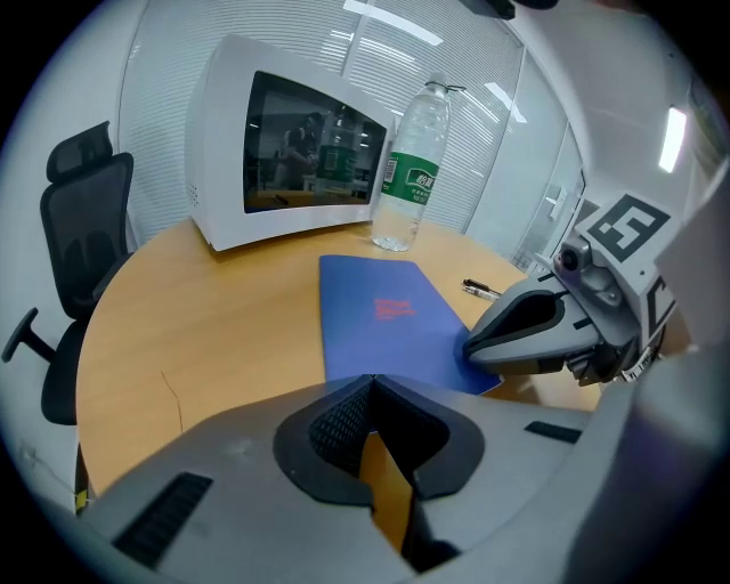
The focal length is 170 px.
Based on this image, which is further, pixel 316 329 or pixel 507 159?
pixel 507 159

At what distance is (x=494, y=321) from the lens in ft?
0.425

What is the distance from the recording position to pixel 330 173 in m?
0.236

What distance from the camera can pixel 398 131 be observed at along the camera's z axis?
0.694 ft

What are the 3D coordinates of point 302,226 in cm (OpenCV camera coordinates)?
(-10.1, -10.1, 24.8)

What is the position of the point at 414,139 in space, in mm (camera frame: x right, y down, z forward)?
(69, -226, 203)

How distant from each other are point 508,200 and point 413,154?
5.107 feet

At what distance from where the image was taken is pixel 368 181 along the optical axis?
0.315 meters

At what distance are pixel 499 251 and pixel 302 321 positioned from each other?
6.632ft

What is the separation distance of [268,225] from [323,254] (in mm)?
85

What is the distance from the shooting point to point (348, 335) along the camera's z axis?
13.9 cm

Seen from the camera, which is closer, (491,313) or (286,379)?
(286,379)

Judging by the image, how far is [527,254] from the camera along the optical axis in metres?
1.807

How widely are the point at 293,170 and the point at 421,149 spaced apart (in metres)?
0.186

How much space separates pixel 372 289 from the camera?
0.647ft

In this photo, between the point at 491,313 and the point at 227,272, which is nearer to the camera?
the point at 491,313

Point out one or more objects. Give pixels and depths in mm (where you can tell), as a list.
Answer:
- white-framed screen (285, 160): 170 mm
- water bottle (411, 171)

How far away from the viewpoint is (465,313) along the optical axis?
0.203 meters
